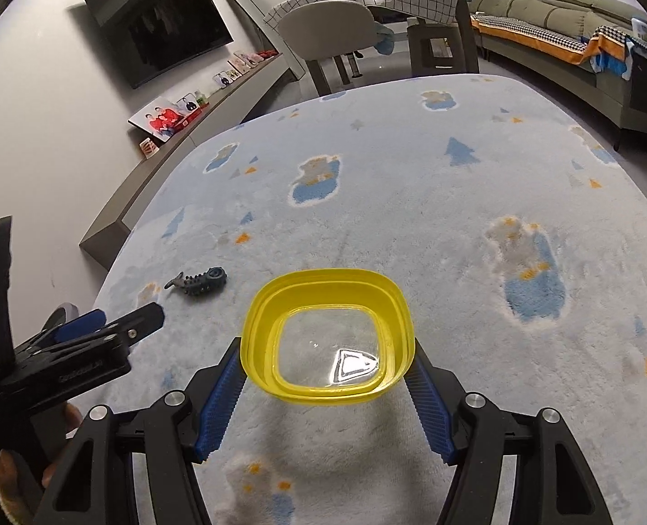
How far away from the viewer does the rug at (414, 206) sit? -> 211 mm
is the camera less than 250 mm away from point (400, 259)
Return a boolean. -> True
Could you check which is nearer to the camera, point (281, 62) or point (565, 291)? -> Point (565, 291)
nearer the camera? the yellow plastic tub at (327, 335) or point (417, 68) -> The yellow plastic tub at (327, 335)
